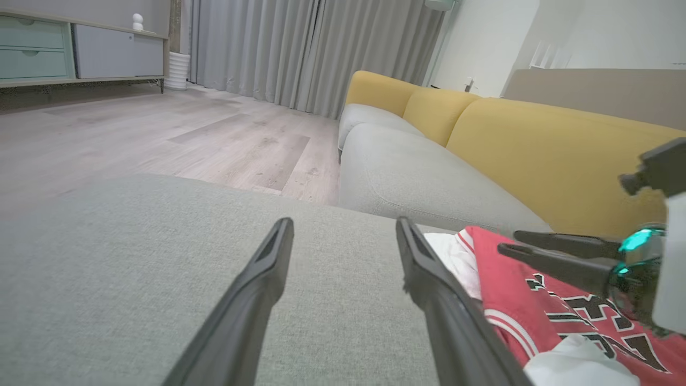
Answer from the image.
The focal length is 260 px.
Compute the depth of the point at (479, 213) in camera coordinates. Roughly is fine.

The point at (479, 213) sits about 65 cm away.

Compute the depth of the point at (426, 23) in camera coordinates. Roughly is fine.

The point at (426, 23) sits about 302 cm away.

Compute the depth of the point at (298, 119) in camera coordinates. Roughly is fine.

The point at (298, 119) sits about 283 cm away.

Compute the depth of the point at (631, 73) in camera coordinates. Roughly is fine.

The point at (631, 73) sits about 91 cm away.

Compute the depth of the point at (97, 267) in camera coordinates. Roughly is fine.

The point at (97, 267) sits about 21 cm away.

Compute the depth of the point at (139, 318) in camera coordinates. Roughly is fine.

The point at (139, 318) sits about 18 cm away.

